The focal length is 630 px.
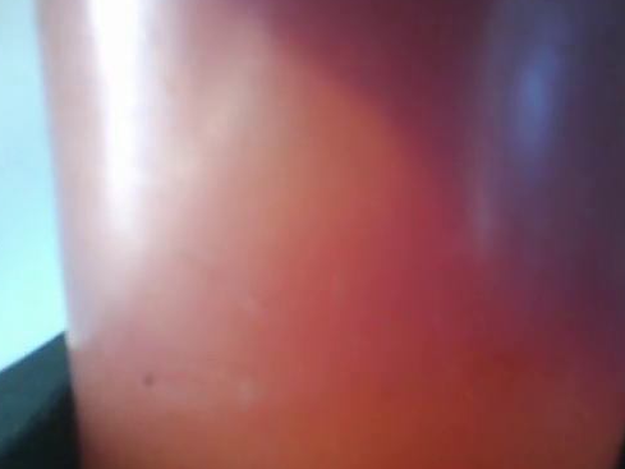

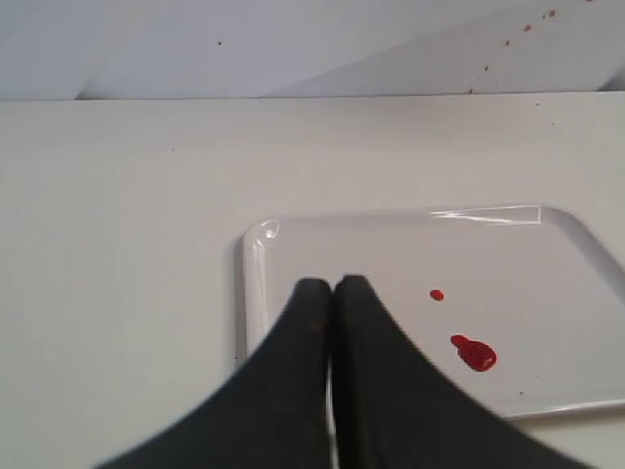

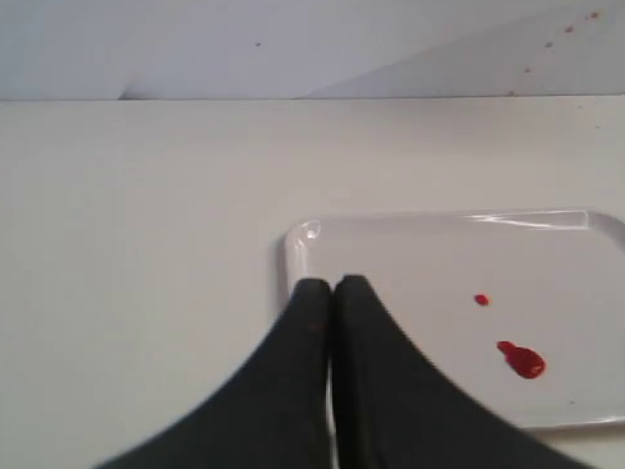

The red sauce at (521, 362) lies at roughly 36.4 cm from the camera.
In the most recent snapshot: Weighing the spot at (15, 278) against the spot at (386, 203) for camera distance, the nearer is the spot at (15, 278).
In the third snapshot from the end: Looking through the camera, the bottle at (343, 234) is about 6.3 cm away.
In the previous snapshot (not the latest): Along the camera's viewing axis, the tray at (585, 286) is 41.8 cm out.
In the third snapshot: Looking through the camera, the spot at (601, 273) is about 42.6 cm away.
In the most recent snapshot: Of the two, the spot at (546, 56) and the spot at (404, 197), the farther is the spot at (546, 56).
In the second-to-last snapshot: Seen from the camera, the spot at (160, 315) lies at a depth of 39.8 cm.
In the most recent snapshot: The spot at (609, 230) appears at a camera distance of 46.3 cm.
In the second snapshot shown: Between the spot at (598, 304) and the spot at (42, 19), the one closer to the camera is the spot at (598, 304).
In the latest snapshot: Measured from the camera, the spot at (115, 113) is 65.0 cm away.
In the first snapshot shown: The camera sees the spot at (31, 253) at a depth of 37.2 cm.
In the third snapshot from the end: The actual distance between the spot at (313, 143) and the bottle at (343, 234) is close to 1.0 cm.
